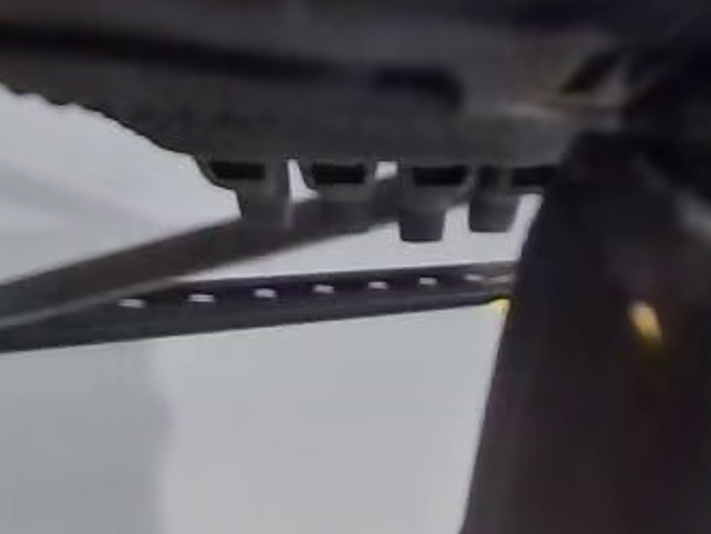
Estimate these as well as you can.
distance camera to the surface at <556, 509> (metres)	0.057
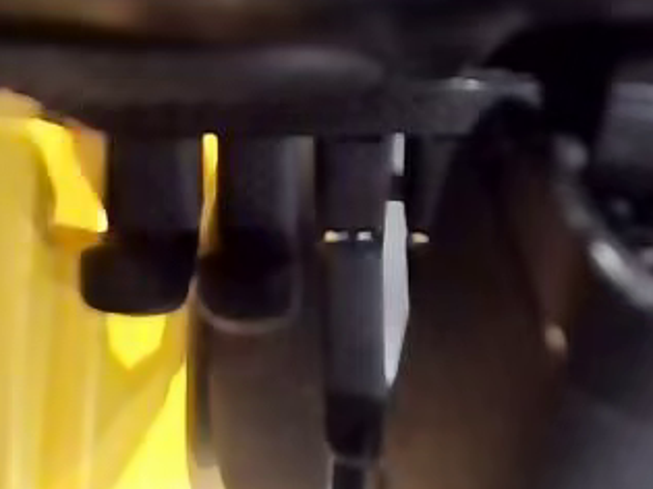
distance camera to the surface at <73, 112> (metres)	0.070
